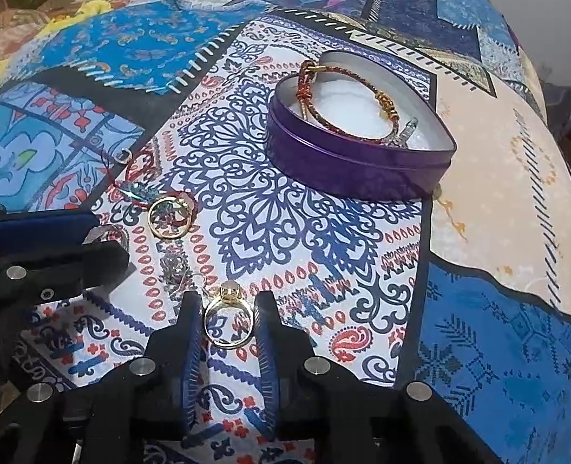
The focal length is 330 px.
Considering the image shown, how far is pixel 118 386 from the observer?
2.55 inches

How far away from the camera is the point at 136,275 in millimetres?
126

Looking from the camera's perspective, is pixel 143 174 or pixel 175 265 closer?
pixel 175 265

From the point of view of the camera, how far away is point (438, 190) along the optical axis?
0.604 ft

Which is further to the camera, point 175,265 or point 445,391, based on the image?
point 175,265

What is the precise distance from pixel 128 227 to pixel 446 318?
0.475 ft

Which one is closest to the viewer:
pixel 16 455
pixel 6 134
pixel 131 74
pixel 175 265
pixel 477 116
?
pixel 16 455

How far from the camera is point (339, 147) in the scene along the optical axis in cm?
14.4

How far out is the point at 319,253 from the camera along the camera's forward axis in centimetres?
14.0

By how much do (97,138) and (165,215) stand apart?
0.08 m

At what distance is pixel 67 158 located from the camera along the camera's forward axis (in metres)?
0.16

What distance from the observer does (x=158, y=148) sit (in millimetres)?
174

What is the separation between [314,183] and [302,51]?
5.34 inches

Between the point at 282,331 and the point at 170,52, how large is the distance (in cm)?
24.5

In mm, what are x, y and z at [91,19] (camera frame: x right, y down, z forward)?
(-194, -227, 256)

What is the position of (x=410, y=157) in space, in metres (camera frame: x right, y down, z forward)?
(0.060, -0.034, 0.148)

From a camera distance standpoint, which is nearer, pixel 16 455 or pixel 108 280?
pixel 16 455

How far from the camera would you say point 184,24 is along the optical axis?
0.896 ft

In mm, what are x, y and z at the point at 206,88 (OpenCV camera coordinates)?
(-51, -98, 208)

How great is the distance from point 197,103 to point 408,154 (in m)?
0.13

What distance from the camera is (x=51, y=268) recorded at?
0.09 m

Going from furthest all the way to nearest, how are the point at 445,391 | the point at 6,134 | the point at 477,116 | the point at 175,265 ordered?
the point at 477,116 → the point at 6,134 → the point at 175,265 → the point at 445,391

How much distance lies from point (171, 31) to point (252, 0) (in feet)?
0.58
